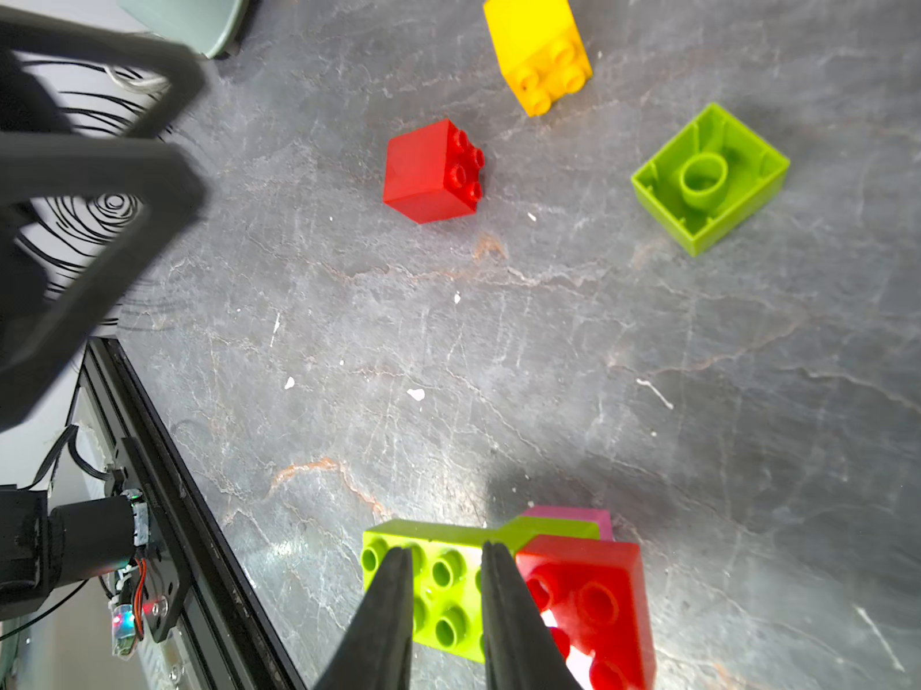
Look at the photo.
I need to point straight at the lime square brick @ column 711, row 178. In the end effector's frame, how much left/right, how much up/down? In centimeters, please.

Aligning the claw with the lime square brick @ column 711, row 178 in the tool frame takes 9.0 cm to the right and 7.6 cm up.

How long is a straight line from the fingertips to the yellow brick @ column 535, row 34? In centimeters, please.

18.5 cm.

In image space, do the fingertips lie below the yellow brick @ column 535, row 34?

Yes.

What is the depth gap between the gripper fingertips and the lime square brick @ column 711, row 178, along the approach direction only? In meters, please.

0.080 m more.

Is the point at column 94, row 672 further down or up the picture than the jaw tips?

The point at column 94, row 672 is further down in the picture.

